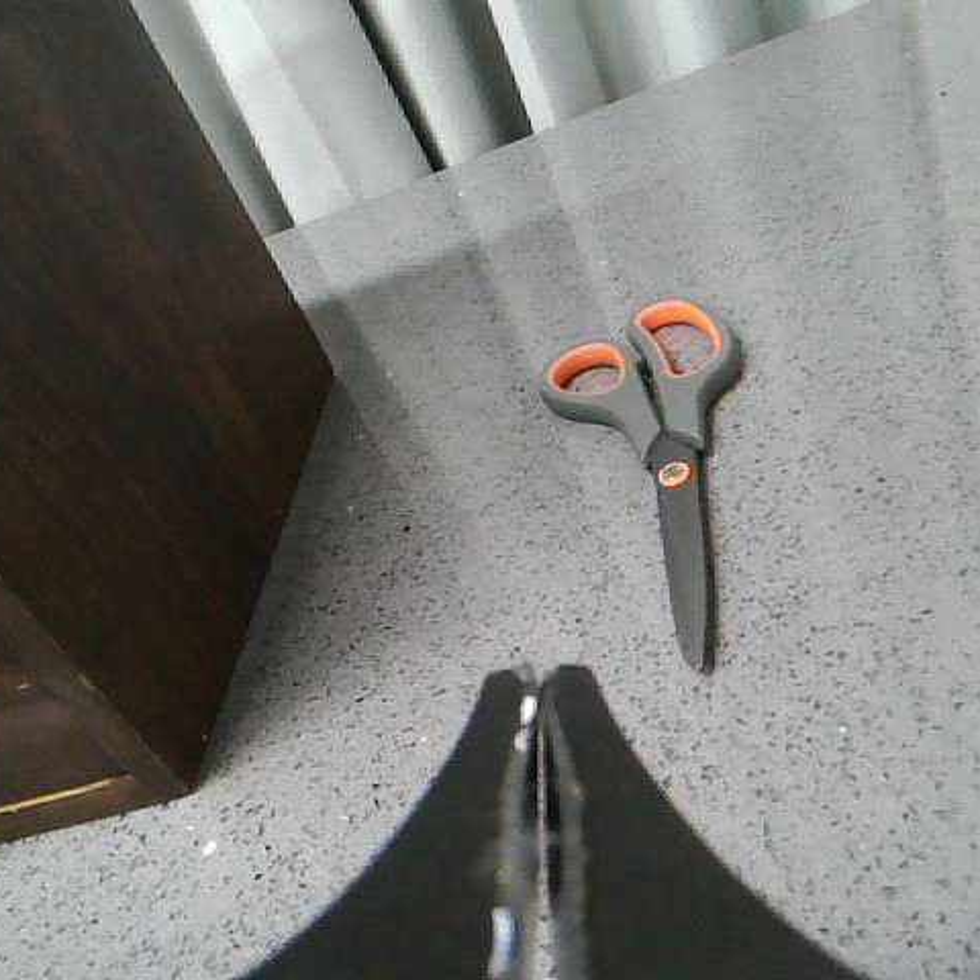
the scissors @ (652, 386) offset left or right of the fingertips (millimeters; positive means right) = +50
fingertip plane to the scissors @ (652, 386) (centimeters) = 28.1
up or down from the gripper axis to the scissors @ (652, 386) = down
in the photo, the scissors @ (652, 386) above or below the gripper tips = above
